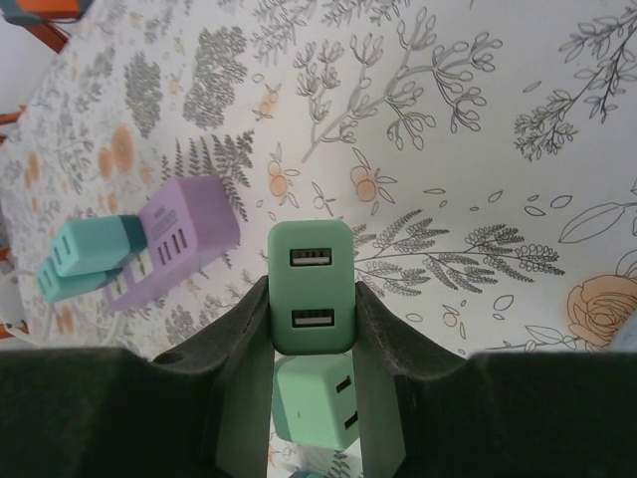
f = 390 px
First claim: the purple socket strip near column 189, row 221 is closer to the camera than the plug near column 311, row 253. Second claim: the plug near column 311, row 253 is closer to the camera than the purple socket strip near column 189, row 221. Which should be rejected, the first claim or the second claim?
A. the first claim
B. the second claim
A
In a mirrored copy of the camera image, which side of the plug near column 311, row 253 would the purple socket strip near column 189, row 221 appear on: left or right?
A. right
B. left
A
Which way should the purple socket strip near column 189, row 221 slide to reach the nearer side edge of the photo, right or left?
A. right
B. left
B
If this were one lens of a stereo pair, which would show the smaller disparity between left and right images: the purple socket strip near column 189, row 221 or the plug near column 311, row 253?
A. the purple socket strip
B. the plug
A
